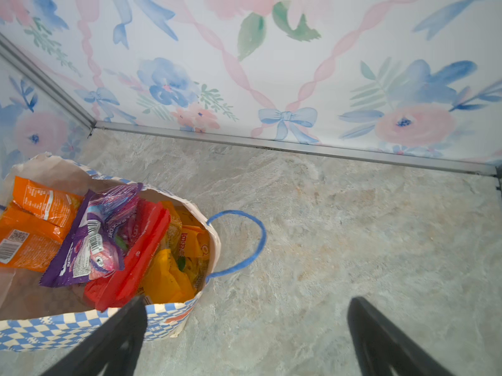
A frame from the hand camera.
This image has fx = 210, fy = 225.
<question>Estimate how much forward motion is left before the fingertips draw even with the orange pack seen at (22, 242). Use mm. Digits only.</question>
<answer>150</answer>
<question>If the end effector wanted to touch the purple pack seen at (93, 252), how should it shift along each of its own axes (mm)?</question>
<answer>172 left, then 72 down, then 111 forward</answer>
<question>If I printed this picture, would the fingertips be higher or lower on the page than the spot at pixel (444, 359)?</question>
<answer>Higher</answer>
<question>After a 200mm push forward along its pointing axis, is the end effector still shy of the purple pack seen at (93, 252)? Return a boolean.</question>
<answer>False</answer>
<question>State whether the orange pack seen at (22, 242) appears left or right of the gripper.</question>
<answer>left</answer>
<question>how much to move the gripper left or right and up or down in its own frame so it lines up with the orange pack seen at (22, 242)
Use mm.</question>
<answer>298 left, then 93 down</answer>
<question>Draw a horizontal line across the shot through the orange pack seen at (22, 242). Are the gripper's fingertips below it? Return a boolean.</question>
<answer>True</answer>
